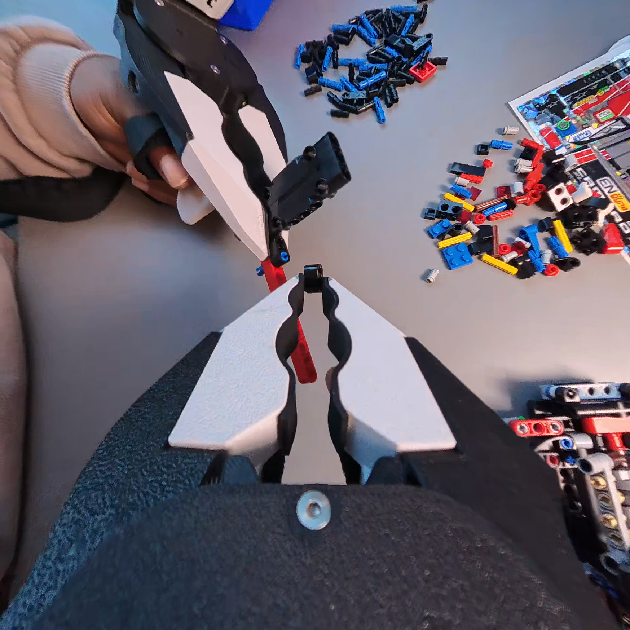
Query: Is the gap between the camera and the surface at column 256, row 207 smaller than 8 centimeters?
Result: No.
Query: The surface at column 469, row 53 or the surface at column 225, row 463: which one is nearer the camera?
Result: surface at column 225, row 463
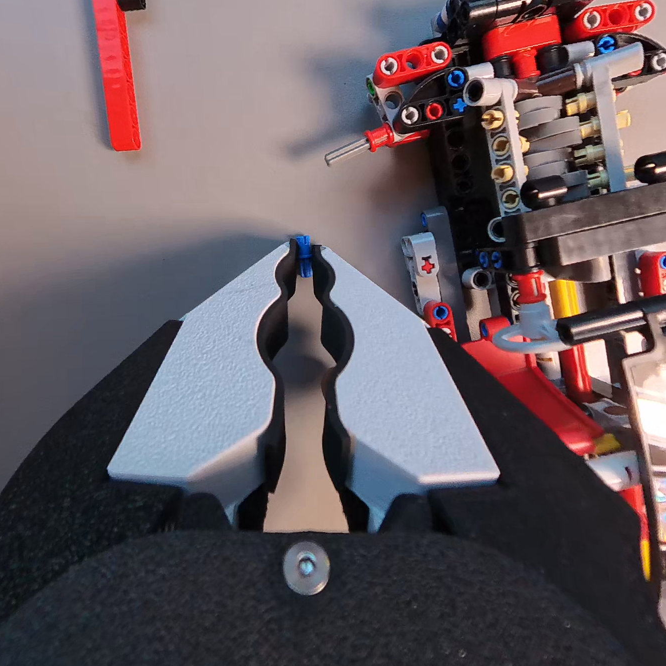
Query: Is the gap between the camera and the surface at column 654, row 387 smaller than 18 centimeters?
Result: Yes.
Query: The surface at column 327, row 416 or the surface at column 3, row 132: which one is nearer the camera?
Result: surface at column 327, row 416
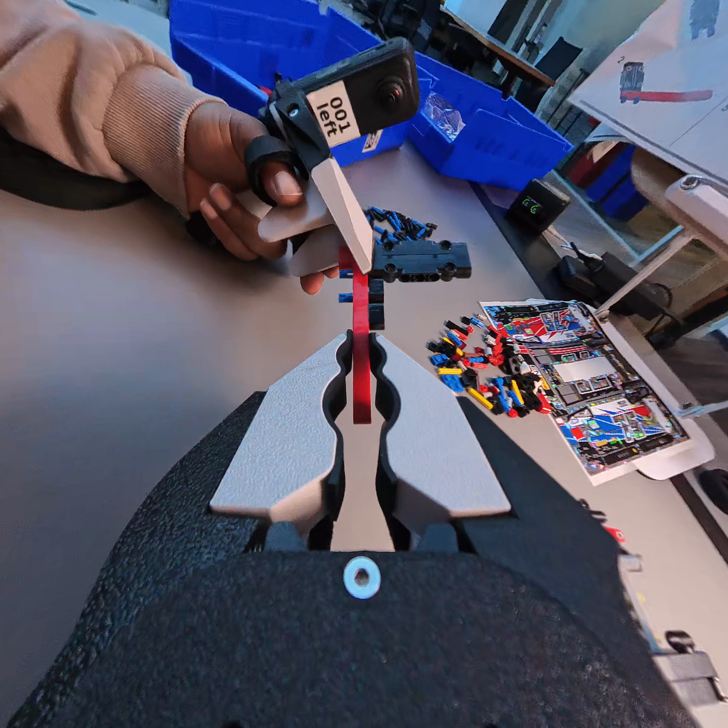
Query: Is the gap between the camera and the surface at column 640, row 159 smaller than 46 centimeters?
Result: Yes.
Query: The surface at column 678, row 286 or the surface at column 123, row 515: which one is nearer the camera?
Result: surface at column 123, row 515
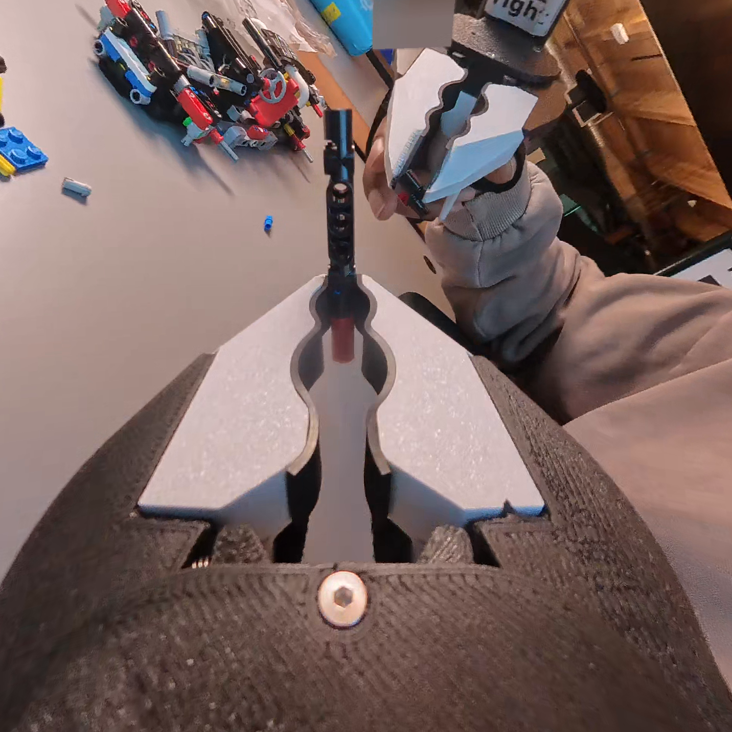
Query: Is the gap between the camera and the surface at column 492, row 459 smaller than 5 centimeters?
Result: No.
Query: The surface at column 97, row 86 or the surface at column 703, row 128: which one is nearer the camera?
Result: surface at column 97, row 86
